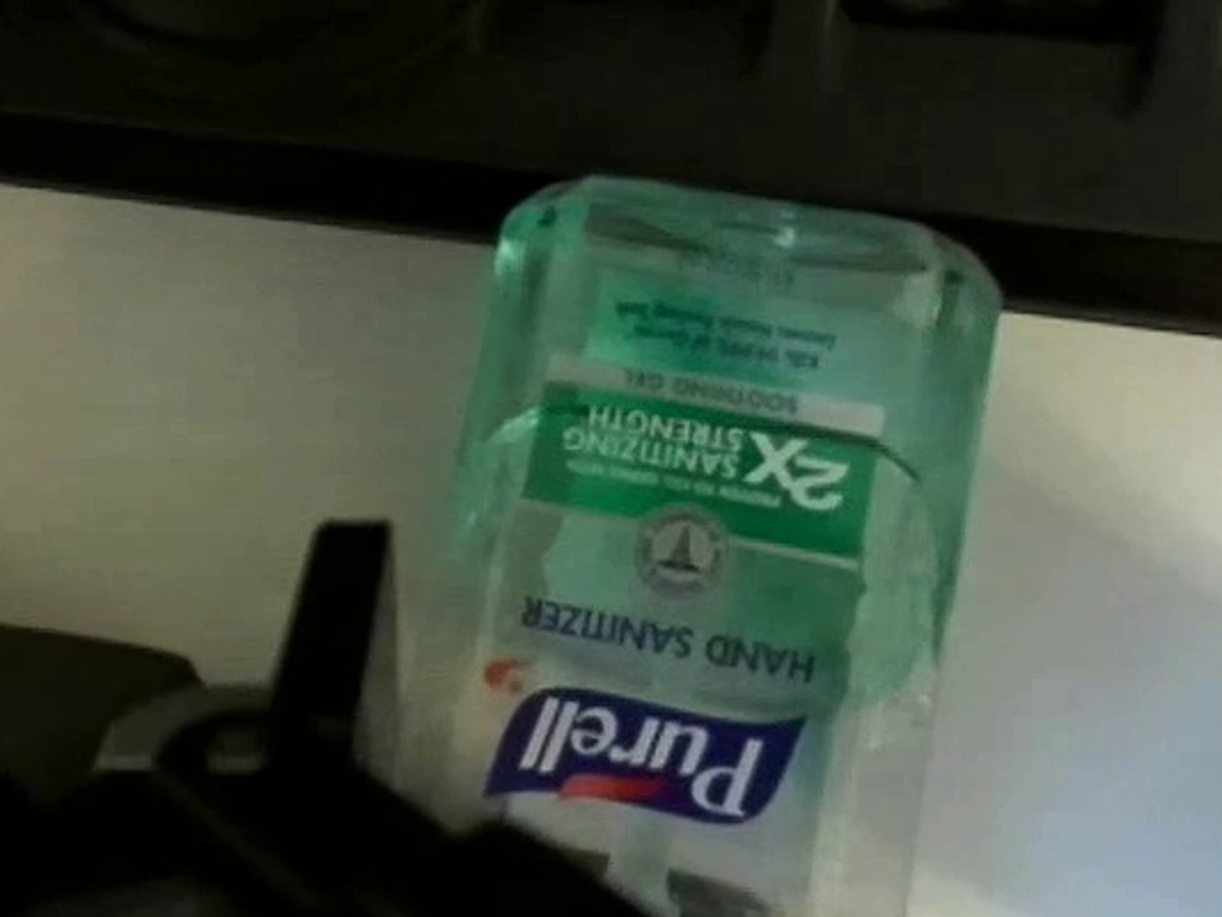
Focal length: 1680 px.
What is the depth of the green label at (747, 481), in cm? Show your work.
True size ≈ 4.5 cm
Edge pixels: (538, 441), (867, 504)
Size in the image = √((867 − 538)² + (504 − 441)²) = 335 px
Depth = focal length × true size ÷ size in the image = 1680 × 4.5 ÷ 335 = 22.6 cm
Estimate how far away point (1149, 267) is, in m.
0.257
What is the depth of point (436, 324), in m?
0.283
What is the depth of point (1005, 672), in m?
0.270
